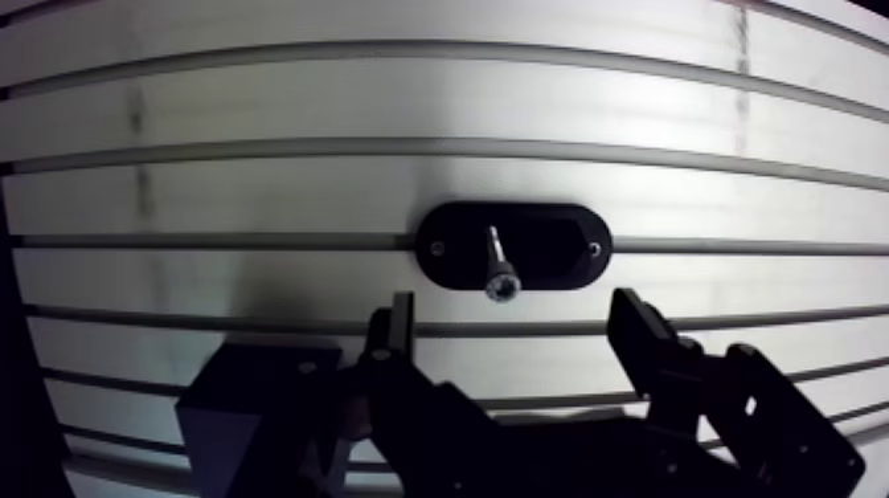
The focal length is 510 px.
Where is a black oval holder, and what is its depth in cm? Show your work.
Position in the image: (553, 233)
Endpoints: (414, 245), (611, 245)
Size in pixels = 611 - 414 = 197 px
Real size ≈ 10.4 cm
Depth = focal length · real size / size in pixels = 510 · 10.4 / 197 = 26.9 cm
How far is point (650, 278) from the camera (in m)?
0.274
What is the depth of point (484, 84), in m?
0.244
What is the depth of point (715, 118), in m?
0.247
